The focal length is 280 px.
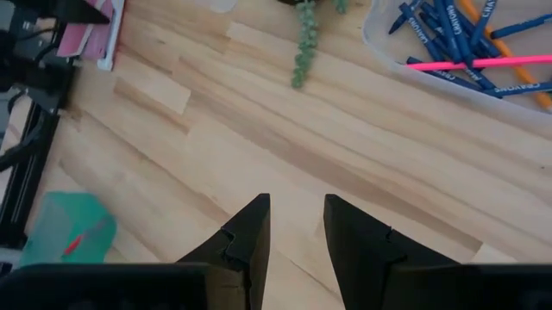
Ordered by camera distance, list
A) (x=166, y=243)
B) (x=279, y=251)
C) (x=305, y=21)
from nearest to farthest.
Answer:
(x=305, y=21) < (x=279, y=251) < (x=166, y=243)

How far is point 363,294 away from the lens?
7.3cm

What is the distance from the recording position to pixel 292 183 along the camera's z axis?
1.194ft

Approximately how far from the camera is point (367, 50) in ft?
1.08

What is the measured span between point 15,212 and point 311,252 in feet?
2.26

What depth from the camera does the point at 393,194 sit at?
31.4 cm

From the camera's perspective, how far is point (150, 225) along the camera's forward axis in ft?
1.54

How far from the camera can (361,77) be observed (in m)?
0.33

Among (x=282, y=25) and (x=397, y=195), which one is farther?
(x=282, y=25)

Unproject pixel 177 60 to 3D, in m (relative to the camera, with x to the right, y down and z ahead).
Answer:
(-0.156, -0.155, 0.453)

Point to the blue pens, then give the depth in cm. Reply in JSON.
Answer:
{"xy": [448, 34], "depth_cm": 27.3}

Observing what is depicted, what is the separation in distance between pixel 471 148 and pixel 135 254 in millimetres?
517

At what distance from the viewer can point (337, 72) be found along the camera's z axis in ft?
1.13

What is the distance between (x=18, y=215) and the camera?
24.50 inches

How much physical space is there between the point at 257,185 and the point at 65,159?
453mm

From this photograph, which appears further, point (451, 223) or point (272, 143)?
point (272, 143)

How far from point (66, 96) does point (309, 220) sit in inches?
21.95

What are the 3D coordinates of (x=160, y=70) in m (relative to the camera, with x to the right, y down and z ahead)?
(-0.189, -0.145, 0.468)
